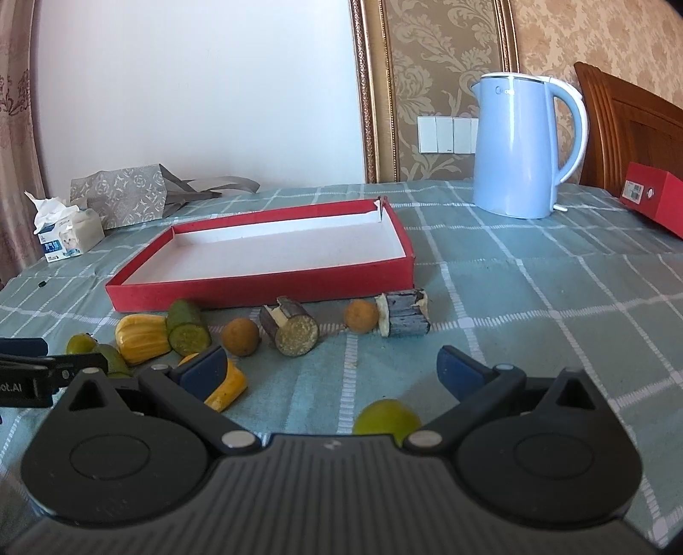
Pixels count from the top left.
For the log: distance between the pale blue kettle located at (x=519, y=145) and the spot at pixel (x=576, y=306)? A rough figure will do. Best guess: 11 in.
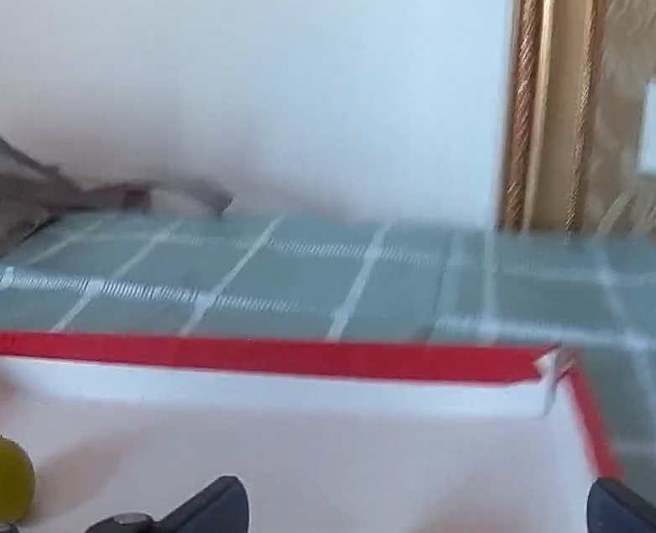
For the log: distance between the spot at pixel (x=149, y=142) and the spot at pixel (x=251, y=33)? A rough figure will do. Best guess: 7 in.
